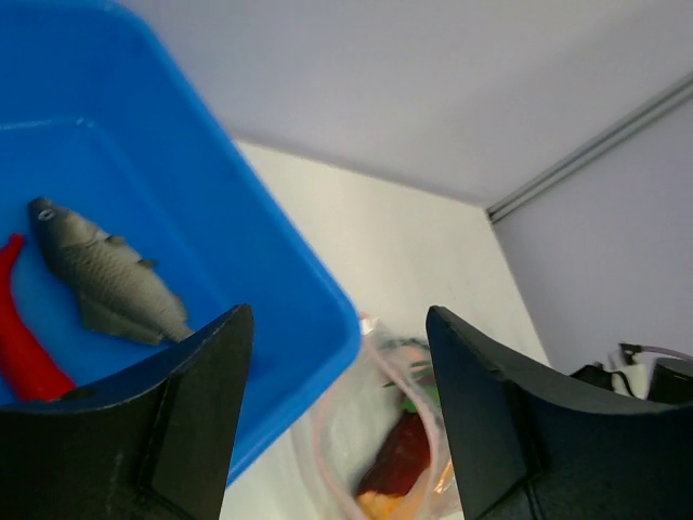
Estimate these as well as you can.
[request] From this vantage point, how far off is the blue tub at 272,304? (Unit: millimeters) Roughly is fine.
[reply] 401 mm.
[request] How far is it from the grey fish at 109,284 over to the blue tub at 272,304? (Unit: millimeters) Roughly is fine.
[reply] 138 mm.
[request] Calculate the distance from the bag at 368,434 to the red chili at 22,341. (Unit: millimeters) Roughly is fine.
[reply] 338 mm.
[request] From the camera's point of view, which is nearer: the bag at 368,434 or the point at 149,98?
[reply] The point at 149,98.
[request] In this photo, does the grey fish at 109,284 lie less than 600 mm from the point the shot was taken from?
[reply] Yes.
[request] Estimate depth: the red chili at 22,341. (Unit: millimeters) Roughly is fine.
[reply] 305 mm.
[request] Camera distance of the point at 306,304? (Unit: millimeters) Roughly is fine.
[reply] 381 mm.
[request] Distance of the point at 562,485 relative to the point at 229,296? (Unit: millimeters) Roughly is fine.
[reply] 392 mm.
